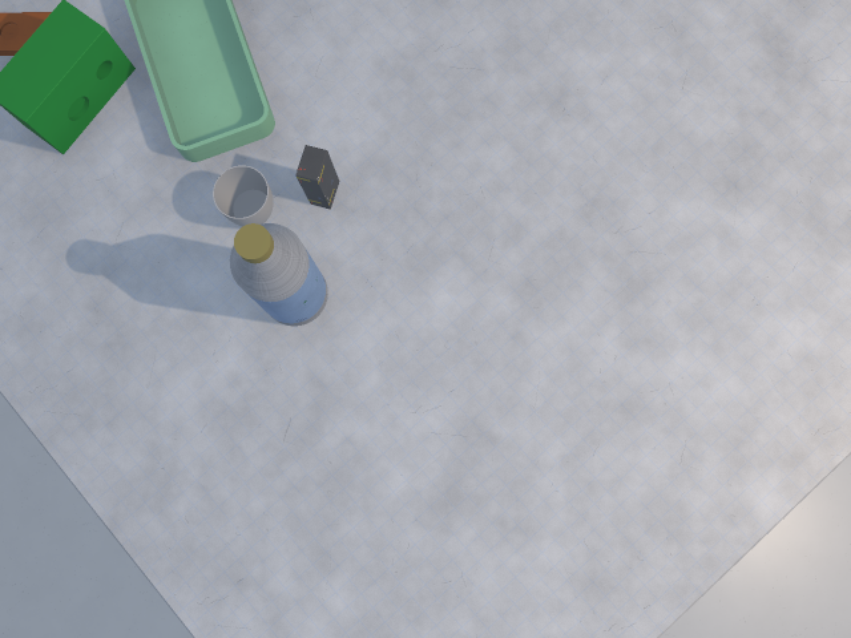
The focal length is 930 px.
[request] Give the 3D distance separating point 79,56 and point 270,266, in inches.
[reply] 13 in
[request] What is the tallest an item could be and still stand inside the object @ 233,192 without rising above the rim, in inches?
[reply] 2 in
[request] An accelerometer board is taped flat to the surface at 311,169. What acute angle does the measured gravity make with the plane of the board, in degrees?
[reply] 89 deg
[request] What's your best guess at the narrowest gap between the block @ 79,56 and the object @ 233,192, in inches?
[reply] 7 in
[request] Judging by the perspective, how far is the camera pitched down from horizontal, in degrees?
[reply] 78 deg
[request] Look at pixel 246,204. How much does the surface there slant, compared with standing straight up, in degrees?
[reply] 90 deg
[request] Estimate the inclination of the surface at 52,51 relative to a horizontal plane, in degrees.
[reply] 0 deg
